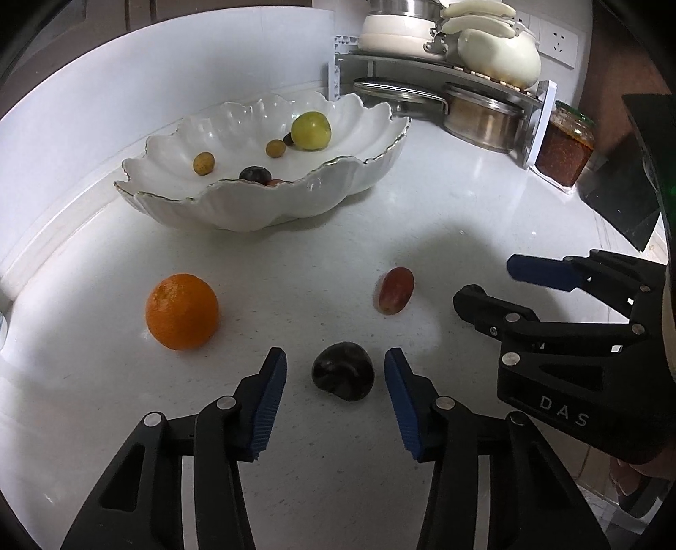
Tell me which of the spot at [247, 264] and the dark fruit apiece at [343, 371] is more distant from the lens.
That would be the spot at [247, 264].
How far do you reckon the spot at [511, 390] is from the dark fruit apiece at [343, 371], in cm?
Roughly 7.0 cm in a straight line.
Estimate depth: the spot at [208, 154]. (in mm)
The camera is 244 mm from the spot at [208, 154].
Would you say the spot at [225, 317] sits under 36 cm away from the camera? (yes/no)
yes
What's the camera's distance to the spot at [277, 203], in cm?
It's about 14.6 cm away.
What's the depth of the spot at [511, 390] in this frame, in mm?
Around 71 mm.
